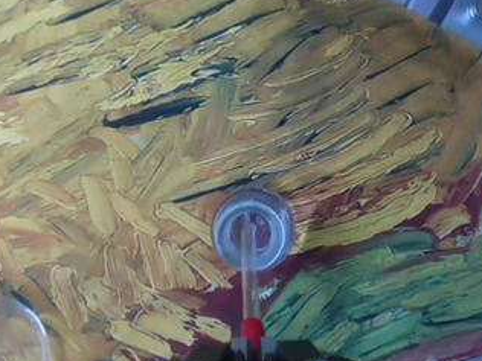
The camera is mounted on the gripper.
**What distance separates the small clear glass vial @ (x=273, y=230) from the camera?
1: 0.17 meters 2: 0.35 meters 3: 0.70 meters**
2

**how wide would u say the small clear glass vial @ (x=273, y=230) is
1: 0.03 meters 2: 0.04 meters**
2

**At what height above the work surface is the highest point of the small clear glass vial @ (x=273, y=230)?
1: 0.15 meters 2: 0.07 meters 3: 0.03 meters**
2

